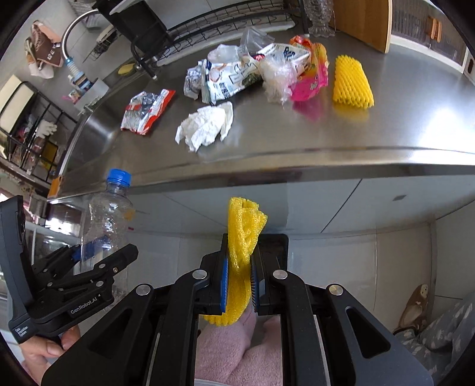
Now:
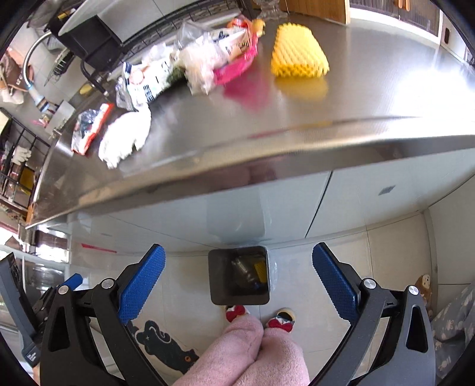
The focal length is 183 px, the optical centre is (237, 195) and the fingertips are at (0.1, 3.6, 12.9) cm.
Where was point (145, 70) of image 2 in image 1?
[220, 69]
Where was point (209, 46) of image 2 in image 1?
[286, 65]
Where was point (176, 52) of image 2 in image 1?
[249, 59]
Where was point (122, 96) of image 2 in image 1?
[193, 87]
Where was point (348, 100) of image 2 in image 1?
[389, 130]
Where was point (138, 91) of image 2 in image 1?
[216, 88]
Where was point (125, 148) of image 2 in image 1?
[209, 136]
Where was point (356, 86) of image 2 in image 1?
[394, 118]
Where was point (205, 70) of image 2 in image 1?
[284, 87]
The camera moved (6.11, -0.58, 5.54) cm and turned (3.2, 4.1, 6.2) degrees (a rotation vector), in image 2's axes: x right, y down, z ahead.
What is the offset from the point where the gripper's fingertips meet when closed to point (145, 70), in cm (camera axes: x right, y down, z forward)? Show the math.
In image 1: (220, 69)
Lens distortion: too large to triangulate
Depth by eye ≈ 17.6 cm
Right of the camera ≈ -12.1 cm
Down from the camera ≈ -16.4 cm
From the fingertips = (right, down, depth) − fingertips = (-12.1, -16.4, 17.6) − (0.1, 3.6, 12.9) = (-12.2, -20.0, 4.7) cm
Between the fingers? no
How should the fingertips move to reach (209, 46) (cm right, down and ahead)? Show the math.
In image 1: (286, 65)
Lens distortion: too large to triangulate
Depth by eye ≈ 14.4 cm
Right of the camera ≈ -2.9 cm
Down from the camera ≈ -15.7 cm
From the fingertips = (right, down, depth) − fingertips = (-2.9, -15.7, 14.4) − (0.1, 3.6, 12.9) = (-3.0, -19.3, 1.5) cm
Between the fingers? no
